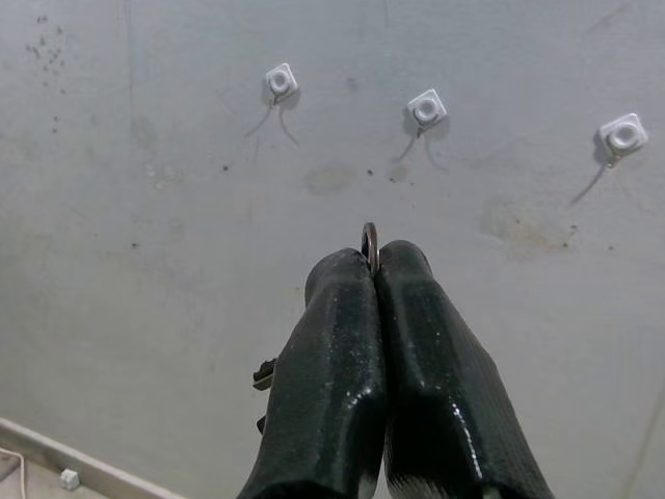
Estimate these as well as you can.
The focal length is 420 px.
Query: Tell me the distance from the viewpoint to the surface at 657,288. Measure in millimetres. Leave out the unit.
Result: 540
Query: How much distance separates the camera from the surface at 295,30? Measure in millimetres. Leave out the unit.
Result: 607
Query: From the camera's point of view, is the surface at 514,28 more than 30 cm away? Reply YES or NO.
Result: YES.
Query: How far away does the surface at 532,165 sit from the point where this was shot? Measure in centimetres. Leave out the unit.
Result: 54.9
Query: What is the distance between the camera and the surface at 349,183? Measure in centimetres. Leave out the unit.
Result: 63.6
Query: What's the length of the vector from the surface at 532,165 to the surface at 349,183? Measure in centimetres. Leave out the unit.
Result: 25.5
